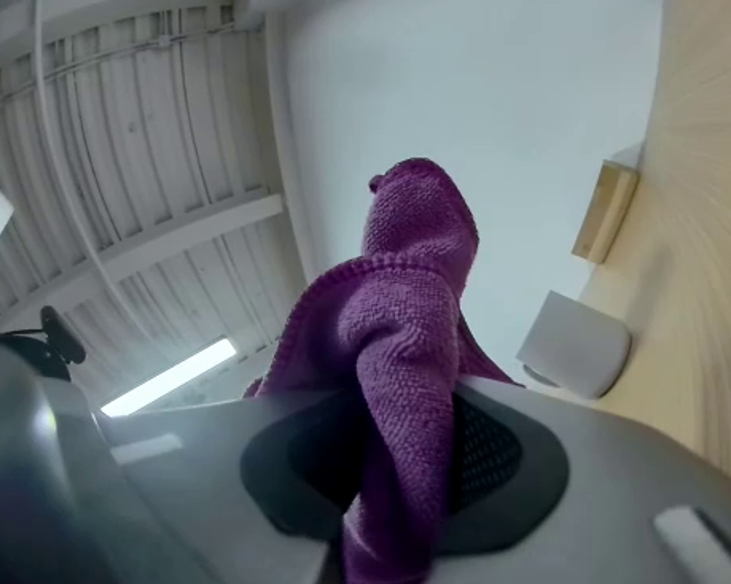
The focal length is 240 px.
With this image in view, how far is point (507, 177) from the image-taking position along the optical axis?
0.53 m

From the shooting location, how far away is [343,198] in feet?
3.88

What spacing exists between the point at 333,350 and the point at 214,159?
183.2 centimetres

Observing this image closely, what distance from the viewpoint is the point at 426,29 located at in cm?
42.0

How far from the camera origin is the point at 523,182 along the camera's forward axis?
0.50 m

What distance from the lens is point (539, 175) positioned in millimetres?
462

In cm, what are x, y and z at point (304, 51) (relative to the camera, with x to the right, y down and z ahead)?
(-34.5, -109.4, 80.2)

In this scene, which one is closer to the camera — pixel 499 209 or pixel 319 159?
pixel 499 209

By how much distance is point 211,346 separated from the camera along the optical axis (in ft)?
6.68

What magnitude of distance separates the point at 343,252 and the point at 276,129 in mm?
845

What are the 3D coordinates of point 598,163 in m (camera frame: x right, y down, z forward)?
(0.513, -0.276, 0.331)

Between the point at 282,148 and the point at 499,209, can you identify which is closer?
the point at 499,209

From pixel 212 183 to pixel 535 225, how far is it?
1.84 m

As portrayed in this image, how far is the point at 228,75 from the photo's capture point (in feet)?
3.55

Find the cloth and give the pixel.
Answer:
(400,317)

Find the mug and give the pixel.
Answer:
(577,347)

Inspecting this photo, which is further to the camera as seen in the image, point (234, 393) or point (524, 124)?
point (234, 393)

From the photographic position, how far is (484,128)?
496mm

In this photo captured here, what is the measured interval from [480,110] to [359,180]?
0.64 m
